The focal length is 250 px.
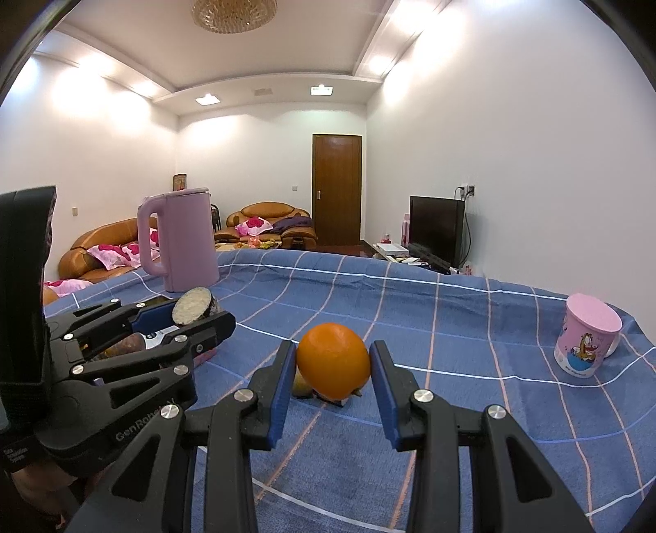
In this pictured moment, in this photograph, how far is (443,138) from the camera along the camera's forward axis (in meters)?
1.672

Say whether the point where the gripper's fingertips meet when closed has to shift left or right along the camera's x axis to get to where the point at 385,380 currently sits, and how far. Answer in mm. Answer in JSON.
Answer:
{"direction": "right", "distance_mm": 19}

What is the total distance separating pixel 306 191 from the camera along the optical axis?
4.222 m

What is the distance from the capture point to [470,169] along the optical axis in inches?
55.38

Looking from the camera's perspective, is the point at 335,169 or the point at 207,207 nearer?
the point at 207,207

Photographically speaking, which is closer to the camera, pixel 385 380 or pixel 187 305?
pixel 385 380

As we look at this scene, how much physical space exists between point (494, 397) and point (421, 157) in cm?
243.4

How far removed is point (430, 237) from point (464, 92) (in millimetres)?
1185

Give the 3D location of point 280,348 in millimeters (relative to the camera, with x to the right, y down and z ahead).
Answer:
(-23, 30, 109)

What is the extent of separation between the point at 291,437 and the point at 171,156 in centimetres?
501.7

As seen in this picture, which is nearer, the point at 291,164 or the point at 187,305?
the point at 187,305

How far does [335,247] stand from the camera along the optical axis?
447.3cm

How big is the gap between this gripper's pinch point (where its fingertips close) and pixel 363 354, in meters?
0.022

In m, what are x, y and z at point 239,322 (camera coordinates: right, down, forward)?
(-0.137, 0.061, 0.358)

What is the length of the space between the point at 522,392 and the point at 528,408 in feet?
0.079

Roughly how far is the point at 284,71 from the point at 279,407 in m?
4.073

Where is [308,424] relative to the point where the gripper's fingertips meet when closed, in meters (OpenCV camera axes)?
(-0.020, 0.086, 0.062)

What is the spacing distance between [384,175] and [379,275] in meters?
3.234

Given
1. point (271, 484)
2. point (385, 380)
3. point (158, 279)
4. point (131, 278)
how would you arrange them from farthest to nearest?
point (158, 279), point (131, 278), point (271, 484), point (385, 380)

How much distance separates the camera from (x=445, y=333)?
330 mm

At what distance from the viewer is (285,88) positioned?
3.136 metres

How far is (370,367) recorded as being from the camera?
11.2cm

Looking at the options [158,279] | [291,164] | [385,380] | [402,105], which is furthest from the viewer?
[291,164]

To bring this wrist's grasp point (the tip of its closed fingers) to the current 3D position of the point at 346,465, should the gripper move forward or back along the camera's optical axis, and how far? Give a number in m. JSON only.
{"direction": "forward", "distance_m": 0.022}

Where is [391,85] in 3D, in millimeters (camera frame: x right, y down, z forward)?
(800, -2594, 2503)

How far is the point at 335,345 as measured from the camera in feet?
0.363

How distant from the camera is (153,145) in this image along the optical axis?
286.7 centimetres
